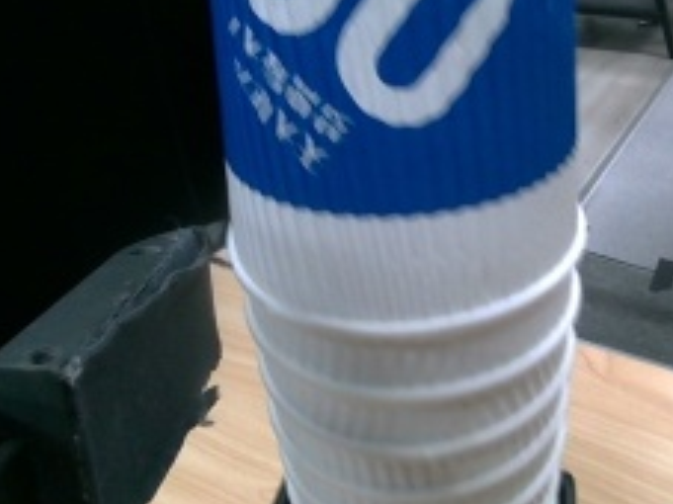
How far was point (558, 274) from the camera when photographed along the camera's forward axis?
122mm

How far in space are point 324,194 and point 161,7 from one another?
118.5 centimetres

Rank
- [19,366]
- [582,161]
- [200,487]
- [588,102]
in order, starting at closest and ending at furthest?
[19,366] < [200,487] < [582,161] < [588,102]

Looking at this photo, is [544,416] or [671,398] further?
[671,398]

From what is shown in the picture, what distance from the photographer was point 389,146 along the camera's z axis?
10.0cm

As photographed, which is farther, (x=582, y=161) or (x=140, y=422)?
(x=582, y=161)

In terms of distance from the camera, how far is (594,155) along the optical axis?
205.5cm

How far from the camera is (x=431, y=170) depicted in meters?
0.102

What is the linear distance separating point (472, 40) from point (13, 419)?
0.076 metres

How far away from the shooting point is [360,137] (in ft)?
0.329

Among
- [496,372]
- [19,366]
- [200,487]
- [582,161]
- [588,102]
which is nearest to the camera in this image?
[19,366]

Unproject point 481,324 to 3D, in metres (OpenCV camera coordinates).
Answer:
(0.027, 0.013, 0.115)

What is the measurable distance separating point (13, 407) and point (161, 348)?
1.8 centimetres

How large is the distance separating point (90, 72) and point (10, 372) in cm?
113.9

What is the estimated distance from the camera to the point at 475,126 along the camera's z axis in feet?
0.329

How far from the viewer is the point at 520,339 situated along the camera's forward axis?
0.398ft

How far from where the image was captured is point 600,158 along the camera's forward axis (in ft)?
6.685

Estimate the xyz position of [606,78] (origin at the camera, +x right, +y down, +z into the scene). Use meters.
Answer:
(1.163, -0.748, 2.619)

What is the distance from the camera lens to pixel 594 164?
78.89 inches

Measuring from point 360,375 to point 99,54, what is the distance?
1.118 m

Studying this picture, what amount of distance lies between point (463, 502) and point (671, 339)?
1.382m

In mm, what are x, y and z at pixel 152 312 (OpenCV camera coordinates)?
(-22, 7, 82)
